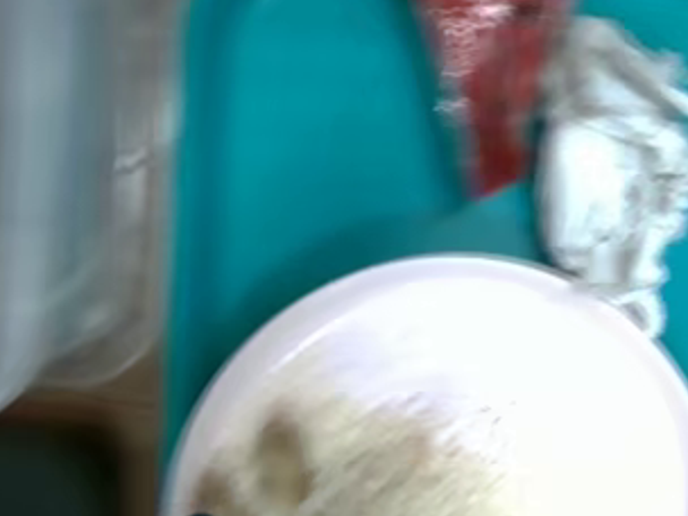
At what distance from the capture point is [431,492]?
25.3cm

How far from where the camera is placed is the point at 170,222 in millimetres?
257

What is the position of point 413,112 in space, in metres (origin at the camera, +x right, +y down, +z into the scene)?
(0.025, -0.051, 0.260)

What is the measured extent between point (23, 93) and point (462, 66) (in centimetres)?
14.6

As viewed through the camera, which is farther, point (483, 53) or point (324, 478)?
point (324, 478)

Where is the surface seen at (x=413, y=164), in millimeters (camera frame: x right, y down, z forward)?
(25, -33, 260)

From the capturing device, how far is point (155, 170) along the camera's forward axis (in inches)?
10.23

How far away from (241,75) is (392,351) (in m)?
0.11

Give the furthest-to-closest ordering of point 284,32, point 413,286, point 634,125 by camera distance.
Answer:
point 284,32
point 413,286
point 634,125

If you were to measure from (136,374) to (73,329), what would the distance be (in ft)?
0.08

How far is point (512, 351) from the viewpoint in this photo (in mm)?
248

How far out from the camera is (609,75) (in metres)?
0.20

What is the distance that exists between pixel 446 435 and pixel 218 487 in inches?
3.09

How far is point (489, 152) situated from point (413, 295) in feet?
0.17

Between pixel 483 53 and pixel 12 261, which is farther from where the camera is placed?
pixel 12 261

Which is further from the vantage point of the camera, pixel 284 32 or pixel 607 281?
pixel 284 32

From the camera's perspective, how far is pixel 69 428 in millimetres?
268

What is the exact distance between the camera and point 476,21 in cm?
22.8

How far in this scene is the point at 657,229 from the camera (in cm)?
22.6

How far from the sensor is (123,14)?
0.867 ft

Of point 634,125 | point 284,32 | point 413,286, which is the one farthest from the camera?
point 284,32

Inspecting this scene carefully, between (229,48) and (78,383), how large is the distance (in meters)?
0.12

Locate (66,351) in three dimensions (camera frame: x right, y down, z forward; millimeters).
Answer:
(-91, 32, 267)
